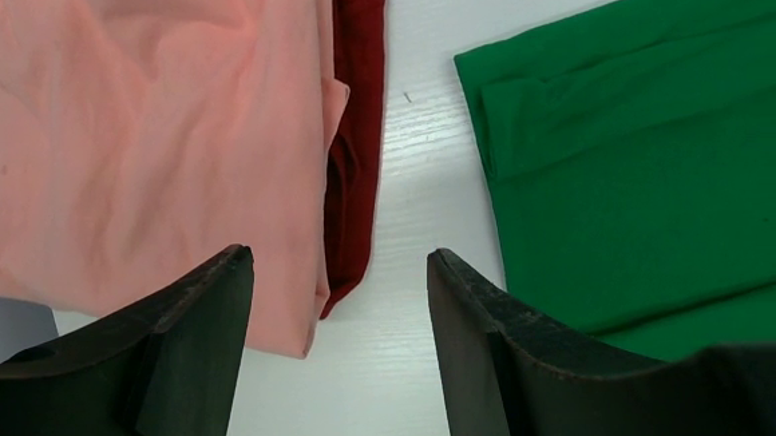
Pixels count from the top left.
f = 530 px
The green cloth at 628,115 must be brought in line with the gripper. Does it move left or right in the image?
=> left
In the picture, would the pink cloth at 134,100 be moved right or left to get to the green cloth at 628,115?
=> right
